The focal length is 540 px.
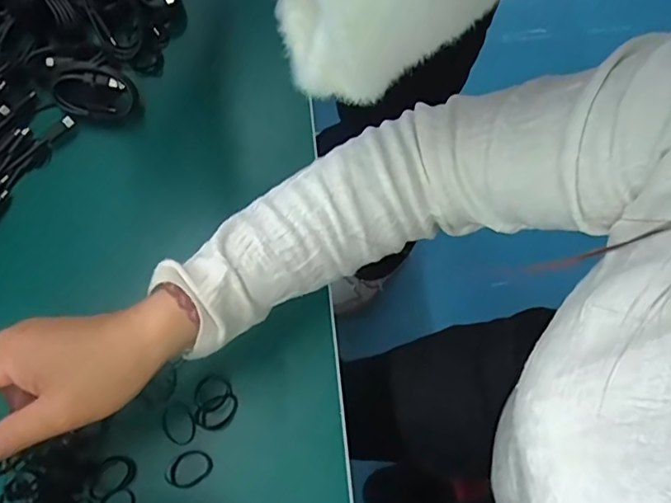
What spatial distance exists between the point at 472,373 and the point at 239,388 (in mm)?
260

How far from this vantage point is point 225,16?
1.493ft

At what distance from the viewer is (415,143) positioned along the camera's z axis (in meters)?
0.326

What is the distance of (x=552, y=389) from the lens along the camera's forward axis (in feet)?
0.835

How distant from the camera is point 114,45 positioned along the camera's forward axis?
0.473 metres

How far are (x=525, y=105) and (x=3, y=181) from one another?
1.323 ft

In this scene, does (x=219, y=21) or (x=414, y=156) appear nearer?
(x=414, y=156)

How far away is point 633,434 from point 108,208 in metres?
0.422

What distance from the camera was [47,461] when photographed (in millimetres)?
374

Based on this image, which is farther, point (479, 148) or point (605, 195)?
point (479, 148)

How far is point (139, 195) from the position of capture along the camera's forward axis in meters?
0.470

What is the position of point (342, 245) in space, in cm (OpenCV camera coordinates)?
(0.5, -0.4, 33.4)

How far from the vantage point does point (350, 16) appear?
200 mm

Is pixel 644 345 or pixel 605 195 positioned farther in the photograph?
pixel 605 195

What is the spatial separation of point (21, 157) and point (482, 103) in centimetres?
37.2

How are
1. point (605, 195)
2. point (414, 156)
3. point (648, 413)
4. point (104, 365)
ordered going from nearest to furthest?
point (648, 413), point (605, 195), point (104, 365), point (414, 156)

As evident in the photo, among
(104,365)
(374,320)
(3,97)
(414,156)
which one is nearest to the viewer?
(104,365)

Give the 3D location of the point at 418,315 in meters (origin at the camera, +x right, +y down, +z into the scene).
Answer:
(0.167, 0.129, 1.085)

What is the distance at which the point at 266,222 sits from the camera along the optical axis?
0.322 meters

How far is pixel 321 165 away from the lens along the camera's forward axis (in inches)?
13.10

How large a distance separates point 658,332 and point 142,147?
0.404m

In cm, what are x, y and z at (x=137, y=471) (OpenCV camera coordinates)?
(-13.9, 15.4, 37.6)

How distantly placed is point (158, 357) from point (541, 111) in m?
0.245
